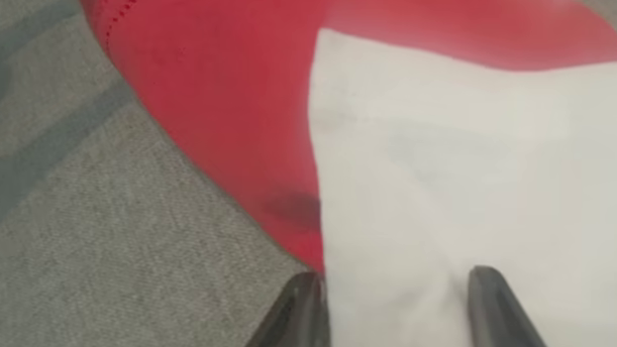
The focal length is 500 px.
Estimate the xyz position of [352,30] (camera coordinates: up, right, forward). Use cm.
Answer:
(3.9, 1.2, 13.8)

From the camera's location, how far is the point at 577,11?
5.27 inches

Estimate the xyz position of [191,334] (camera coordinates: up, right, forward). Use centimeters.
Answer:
(-3.9, -2.8, 12.4)

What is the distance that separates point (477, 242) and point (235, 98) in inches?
2.84

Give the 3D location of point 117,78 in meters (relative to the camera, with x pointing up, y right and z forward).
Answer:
(0.031, -0.061, 0.175)

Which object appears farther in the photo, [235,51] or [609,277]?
[235,51]

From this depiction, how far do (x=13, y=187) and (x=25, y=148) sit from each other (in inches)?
0.53

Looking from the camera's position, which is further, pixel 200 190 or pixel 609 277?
pixel 200 190

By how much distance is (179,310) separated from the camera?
128 millimetres

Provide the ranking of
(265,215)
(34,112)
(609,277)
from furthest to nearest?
(34,112) > (265,215) > (609,277)

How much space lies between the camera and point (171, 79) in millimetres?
145

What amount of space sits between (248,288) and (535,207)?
71 millimetres

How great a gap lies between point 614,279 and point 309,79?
0.087 meters

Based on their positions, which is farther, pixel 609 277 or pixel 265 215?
pixel 265 215

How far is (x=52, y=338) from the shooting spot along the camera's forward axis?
0.137 meters

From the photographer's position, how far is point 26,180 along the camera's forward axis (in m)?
0.166

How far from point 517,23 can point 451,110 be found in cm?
3.5

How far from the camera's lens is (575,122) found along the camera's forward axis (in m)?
0.115

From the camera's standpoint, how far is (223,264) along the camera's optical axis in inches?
5.14

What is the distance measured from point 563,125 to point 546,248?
0.107ft

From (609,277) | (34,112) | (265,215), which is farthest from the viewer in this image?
(34,112)

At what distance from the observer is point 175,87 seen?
0.471 feet

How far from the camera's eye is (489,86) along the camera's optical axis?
124mm
